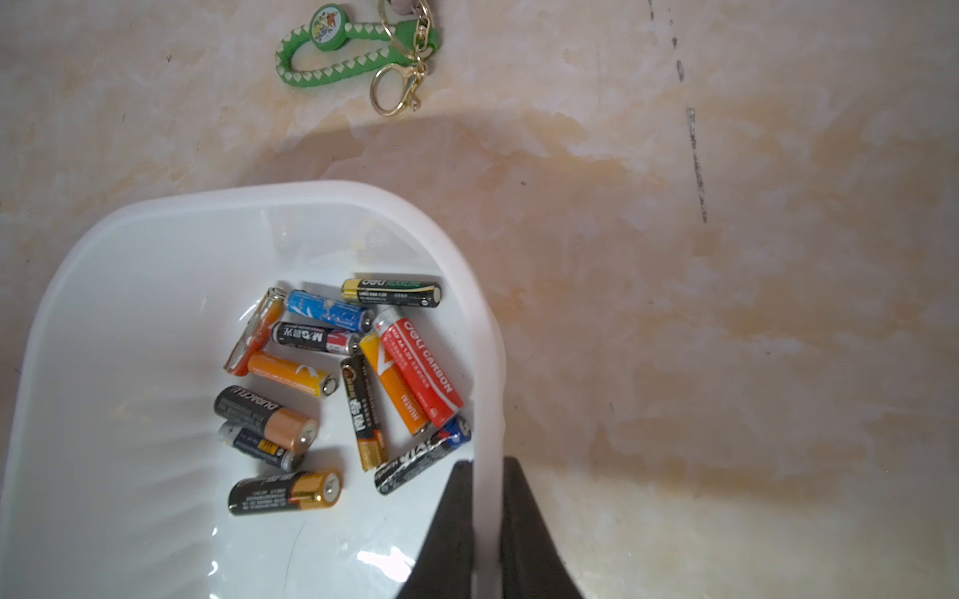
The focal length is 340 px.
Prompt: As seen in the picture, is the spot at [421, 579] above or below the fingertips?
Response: In the picture, the spot at [421, 579] is below the fingertips.

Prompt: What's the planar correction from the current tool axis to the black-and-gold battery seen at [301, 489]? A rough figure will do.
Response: Go 8 cm to the left and 4 cm down.

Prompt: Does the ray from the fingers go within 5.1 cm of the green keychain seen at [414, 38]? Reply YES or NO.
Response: NO

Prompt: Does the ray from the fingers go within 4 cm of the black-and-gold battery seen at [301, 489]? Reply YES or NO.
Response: NO

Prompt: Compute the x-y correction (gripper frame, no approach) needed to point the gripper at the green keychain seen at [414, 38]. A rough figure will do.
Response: To line the gripper up with the green keychain seen at [414, 38] in its own frame, it should move 3 cm to the left and 12 cm up.

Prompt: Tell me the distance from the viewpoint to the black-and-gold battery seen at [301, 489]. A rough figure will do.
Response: Maybe 14 cm.

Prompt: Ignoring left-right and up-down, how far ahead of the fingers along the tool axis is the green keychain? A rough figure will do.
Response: Roughly 13 cm.

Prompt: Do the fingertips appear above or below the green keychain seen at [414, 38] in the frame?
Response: The fingertips appear below the green keychain seen at [414, 38] in the frame.

